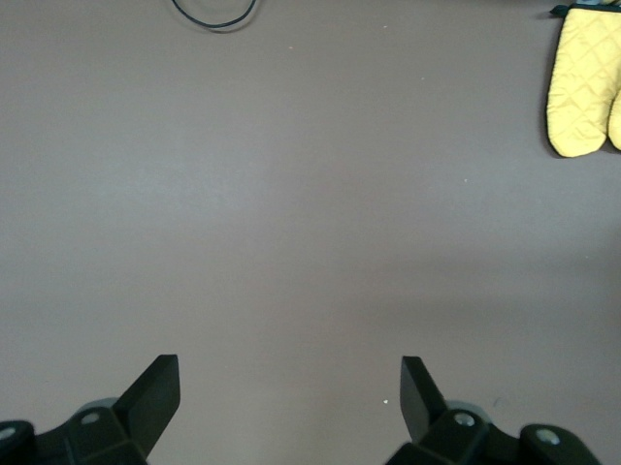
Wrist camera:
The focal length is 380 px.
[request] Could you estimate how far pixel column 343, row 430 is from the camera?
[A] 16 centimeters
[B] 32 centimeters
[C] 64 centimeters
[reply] C
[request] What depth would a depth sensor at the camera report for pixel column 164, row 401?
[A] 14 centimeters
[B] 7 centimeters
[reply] A
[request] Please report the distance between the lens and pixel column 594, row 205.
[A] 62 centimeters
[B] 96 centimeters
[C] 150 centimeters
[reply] A
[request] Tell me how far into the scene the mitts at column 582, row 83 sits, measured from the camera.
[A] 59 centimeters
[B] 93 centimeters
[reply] A
